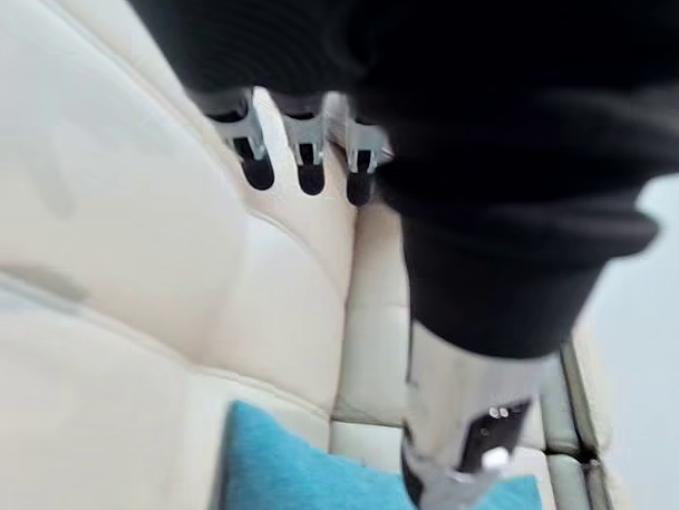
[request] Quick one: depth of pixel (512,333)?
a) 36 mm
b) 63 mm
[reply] b) 63 mm
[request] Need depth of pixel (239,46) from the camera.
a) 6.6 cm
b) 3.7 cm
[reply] a) 6.6 cm
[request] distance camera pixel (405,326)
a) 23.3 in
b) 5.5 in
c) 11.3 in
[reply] a) 23.3 in
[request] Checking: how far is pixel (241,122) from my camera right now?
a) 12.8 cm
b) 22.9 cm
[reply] a) 12.8 cm
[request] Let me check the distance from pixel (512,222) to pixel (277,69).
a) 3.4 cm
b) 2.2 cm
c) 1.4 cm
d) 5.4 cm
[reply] d) 5.4 cm
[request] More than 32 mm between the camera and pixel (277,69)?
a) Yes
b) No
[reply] a) Yes
